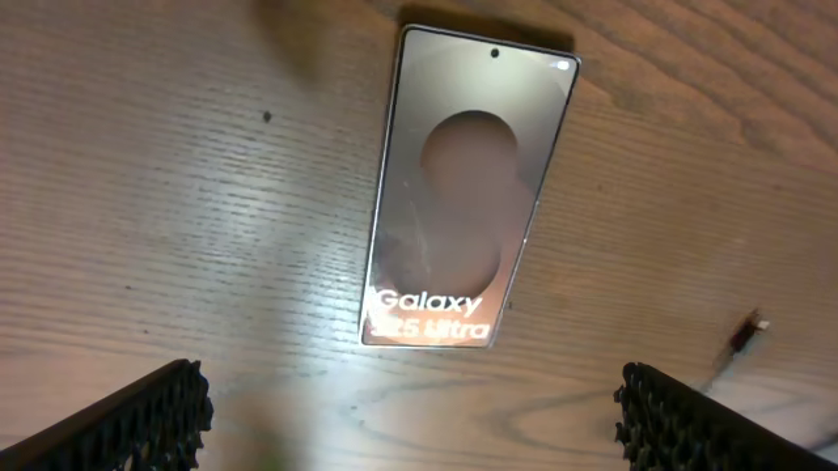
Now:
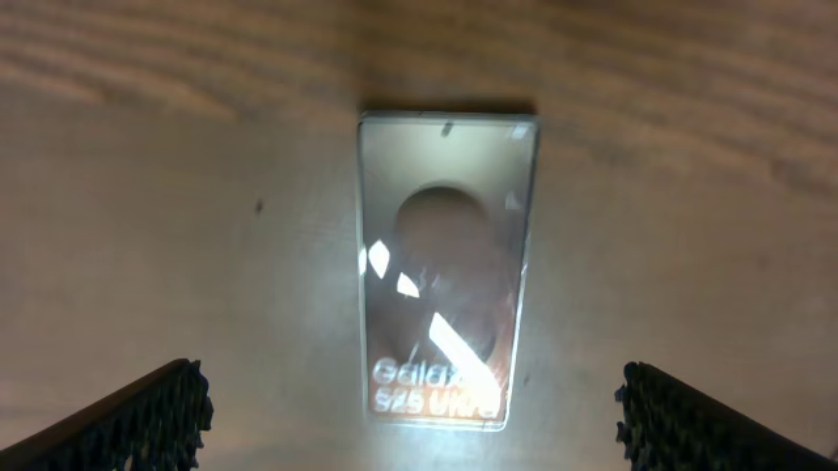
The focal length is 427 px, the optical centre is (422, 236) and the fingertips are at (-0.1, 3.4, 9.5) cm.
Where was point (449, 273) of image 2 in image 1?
[469, 205]
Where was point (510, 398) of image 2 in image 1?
[498, 325]
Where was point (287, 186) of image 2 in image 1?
[305, 94]
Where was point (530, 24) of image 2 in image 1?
out of view
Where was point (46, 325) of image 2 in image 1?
out of view
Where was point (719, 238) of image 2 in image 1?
[689, 184]
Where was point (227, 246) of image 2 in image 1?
[220, 160]
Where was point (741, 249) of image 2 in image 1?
[701, 195]
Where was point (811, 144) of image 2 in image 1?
[772, 108]
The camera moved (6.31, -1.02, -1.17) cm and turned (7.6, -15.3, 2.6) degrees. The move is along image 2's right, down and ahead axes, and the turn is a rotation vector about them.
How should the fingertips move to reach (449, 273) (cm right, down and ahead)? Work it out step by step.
In image 1: (469, 205)
Lens distortion: small
Without the rotation = (469, 205) rotated by (-7.6, 15.3, -2.6) degrees = (591, 257)
Parallax in x = 591 - 449 = 142 px
Pixels from centre = 591 - 422 = 169 px
Depth = (focal length * move right - pixels from centre * move ahead) / parallax = (427 * 6.31 - 169 * (-1.17)) / 142 = (2694.37 - (-197.73)) / 142 = 2892.1 / 142 = 20.4 cm
Right of the camera = (x - centre x) * depth / focal length = (449 - 422) * 20.4 / 427 = 1.3 cm
Down from the camera = (y - centre y) * depth / focal length = (273 - 236) * 20.4 / 427 = 1.8 cm
Offset = (right, down, depth) - fingertips = (1.3, 1.8, 20.4) - (-0.1, 3.4, 9.5) = (1.4, -1.6, 10.9) cm
Between the fingers? no
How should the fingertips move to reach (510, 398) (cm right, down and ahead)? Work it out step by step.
In image 1: (498, 325)
Lens distortion: small
Without the rotation = (498, 325) rotated by (-7.6, 15.3, -2.6) degrees = (637, 391)
Parallax in x = 637 - 510 = 127 px
Pixels from centre = 637 - 422 = 215 px
Depth = (focal length * move right - pixels from centre * move ahead) / parallax = (427 * 6.31 - 215 * (-1.17)) / 127 = (2694.37 - (-251.55)) / 127 = 2945.92 / 127 = 23.2 cm
Right of the camera = (x - centre x) * depth / focal length = (510 - 422) * 23.2 / 427 = 4.8 cm
Down from the camera = (y - centre y) * depth / focal length = (398 - 236) * 23.2 / 427 = 8.8 cm
Offset = (right, down, depth) - fingertips = (4.8, 8.8, 23.2) - (-0.1, 3.4, 9.5) = (4.9, 5.4, 13.7) cm
Between the fingers? no
